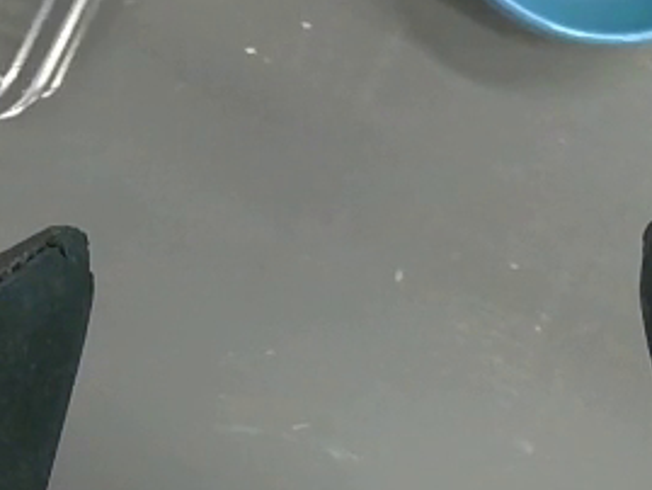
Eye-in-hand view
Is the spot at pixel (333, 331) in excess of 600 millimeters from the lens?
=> No
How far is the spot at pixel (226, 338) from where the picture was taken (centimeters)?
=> ~33 centimeters
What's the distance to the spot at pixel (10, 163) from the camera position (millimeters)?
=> ~323 millimeters
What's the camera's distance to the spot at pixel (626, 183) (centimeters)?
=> ~33 centimeters
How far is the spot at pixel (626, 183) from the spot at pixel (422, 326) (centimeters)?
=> ~9 centimeters
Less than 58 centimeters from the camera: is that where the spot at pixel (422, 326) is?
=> Yes
